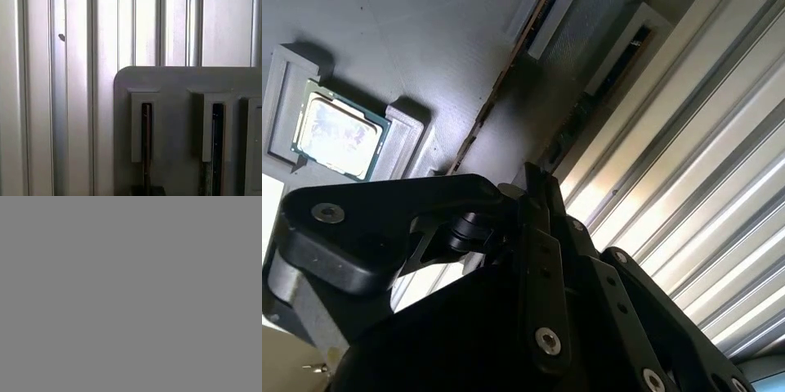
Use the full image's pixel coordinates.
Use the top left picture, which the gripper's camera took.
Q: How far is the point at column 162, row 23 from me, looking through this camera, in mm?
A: I'd say 175 mm.
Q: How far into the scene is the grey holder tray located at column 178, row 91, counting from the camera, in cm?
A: I'd estimate 16.8 cm.
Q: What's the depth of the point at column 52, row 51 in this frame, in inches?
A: Estimated at 6.8 in.
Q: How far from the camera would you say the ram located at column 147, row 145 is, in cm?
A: Its depth is about 16.2 cm.
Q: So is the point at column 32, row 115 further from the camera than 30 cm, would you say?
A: no
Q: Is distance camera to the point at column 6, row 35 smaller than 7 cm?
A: no
